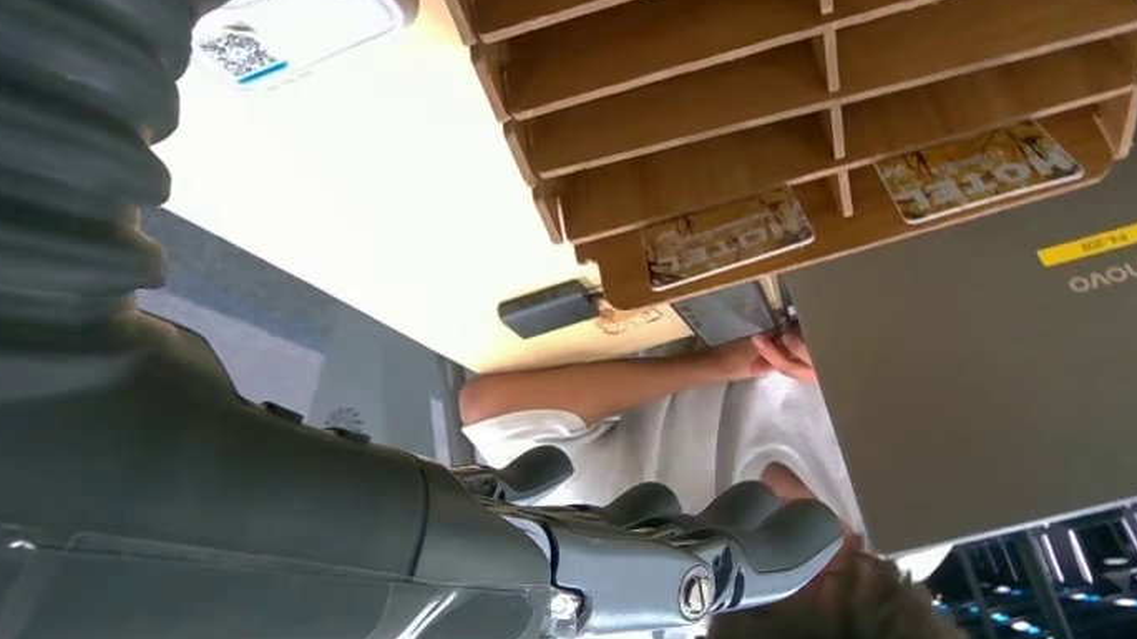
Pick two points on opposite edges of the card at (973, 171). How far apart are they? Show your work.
Real size ≈ 5.3 cm
Endpoints: (892, 194), (1062, 146)
Size in pixels = √((1062 − 892)² + (194 − 146)²) = 177 px
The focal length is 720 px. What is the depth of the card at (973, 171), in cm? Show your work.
Depth = focal length × real size / size in pixels = 720 × 5.3 / 177 = 21.6 cm
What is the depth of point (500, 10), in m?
0.203
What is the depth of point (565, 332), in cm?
62.2
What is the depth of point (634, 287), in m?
0.270
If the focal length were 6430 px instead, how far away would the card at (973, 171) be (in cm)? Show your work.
Depth = focal length × real size / size in pixels = 6430 × 5.3 / 177 = 192.5 cm
